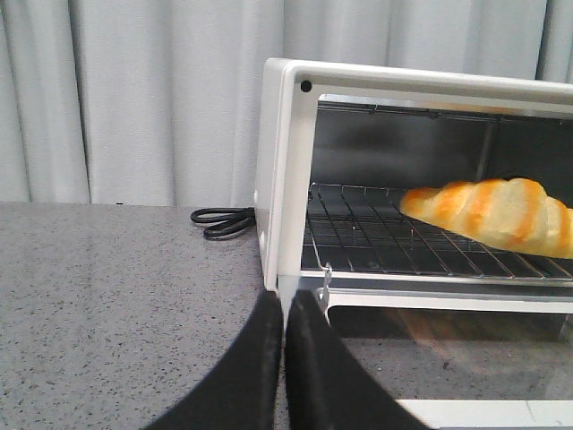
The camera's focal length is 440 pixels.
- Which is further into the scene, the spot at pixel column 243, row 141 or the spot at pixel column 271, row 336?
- The spot at pixel column 243, row 141.
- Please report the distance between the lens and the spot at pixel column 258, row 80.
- 58.1 cm.
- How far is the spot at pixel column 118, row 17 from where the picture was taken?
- 54.9 cm.
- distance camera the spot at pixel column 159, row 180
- 62.5 cm.
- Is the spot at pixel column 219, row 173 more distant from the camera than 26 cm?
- Yes.
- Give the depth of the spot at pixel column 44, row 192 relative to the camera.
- 62.3 cm.
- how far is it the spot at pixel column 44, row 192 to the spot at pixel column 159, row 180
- 16.2 cm.
